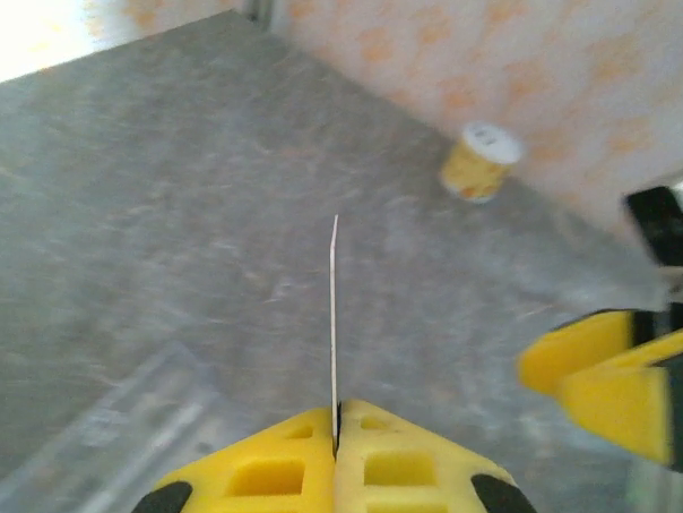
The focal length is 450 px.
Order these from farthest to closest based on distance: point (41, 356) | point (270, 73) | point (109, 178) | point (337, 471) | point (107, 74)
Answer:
1. point (270, 73)
2. point (107, 74)
3. point (109, 178)
4. point (41, 356)
5. point (337, 471)

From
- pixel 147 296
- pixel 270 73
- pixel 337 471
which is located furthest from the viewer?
pixel 270 73

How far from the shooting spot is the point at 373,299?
1.344ft

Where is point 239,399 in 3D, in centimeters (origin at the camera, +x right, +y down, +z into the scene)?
(-7.5, 10.4, 32.2)

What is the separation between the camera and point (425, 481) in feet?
0.234

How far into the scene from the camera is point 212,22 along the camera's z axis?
0.642 meters

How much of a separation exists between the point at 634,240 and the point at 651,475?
0.313m

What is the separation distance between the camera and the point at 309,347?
36.3 centimetres

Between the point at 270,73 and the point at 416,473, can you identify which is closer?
the point at 416,473

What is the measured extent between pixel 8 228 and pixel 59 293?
8.0cm

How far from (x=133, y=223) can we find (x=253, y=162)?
0.145m

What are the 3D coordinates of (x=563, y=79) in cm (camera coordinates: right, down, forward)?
(26.8, -21.3, 53.6)

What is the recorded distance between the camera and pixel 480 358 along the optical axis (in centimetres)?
40.0

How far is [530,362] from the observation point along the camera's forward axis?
0.743ft

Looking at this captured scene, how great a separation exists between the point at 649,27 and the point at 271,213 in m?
0.439

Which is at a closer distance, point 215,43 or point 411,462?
point 411,462

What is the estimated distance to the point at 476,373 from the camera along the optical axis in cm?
38.9

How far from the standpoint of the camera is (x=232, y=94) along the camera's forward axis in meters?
0.547

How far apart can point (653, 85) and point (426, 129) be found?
0.257m

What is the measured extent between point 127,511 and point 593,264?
0.521 metres

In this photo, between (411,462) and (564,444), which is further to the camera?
(564,444)

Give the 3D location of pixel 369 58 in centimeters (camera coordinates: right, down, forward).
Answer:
(4.1, -29.6, 66.6)

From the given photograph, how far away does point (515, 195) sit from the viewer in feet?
1.871
